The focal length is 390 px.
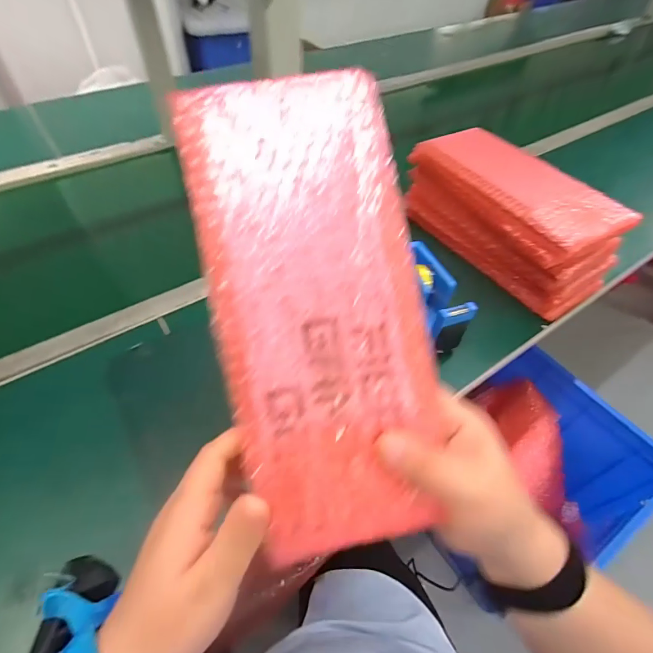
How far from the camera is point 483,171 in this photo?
574mm

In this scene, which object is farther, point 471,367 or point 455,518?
point 471,367

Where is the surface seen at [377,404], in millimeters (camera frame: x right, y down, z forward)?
(31, 47, 233)

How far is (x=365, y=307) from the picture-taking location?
23.8cm

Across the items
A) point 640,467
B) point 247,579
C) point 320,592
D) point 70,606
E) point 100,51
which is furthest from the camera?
point 100,51

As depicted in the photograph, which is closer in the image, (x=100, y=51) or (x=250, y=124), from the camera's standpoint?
(x=250, y=124)

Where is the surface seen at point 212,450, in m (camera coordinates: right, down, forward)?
(-0.066, 0.072, 0.224)

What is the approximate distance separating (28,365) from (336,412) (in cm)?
41.7

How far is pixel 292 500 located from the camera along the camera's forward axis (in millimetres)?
223

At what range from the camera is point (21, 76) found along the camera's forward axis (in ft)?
5.18

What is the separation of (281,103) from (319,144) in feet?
0.11

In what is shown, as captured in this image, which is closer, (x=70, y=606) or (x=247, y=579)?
(x=70, y=606)

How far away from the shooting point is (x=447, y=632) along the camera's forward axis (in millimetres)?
511

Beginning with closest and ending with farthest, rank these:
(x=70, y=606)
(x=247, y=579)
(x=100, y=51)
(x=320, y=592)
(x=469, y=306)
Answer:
(x=70, y=606)
(x=469, y=306)
(x=247, y=579)
(x=320, y=592)
(x=100, y=51)

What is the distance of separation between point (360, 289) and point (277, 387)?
0.254 ft

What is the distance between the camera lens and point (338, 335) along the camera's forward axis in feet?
0.77

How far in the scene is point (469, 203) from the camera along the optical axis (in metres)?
0.53

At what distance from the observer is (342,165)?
0.792 feet

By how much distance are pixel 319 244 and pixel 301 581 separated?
0.49 metres

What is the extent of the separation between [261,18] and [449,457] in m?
0.41

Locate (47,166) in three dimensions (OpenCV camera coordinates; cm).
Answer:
(-49.5, -28.4, 70.9)

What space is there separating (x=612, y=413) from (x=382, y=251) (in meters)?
0.87

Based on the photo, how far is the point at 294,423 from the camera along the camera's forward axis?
22.9cm
